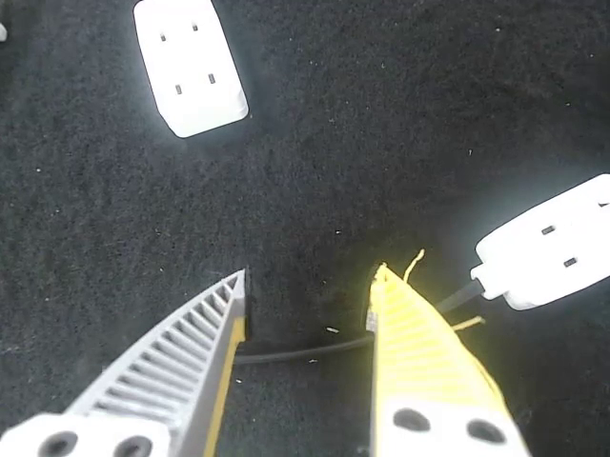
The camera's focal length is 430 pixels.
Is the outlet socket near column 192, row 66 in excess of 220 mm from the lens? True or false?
false
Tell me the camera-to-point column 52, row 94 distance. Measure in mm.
172
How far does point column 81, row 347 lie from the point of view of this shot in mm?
151
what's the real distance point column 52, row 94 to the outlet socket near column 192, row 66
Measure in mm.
65
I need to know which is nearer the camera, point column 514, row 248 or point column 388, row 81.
point column 514, row 248
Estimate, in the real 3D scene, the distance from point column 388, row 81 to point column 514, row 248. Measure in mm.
82
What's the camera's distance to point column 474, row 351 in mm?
152
